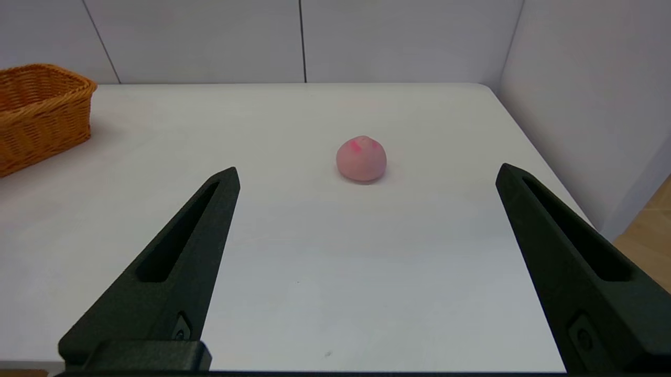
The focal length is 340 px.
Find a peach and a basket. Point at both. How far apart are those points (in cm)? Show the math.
Peach: at (360, 159), depth ≈ 40.1 cm
Basket: at (39, 112), depth ≈ 43.1 cm
Gap across the image ≈ 41.5 cm
Depth gap = 43.1 - 40.1 = 3.0 cm
Straight-line distance = sqrt(gap across the image^2 + depth gap^2) = sqrt(41.5^2 + 3.0^2) = 41.6 cm
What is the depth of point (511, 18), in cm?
58.3
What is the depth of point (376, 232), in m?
0.36
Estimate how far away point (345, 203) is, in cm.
39.2
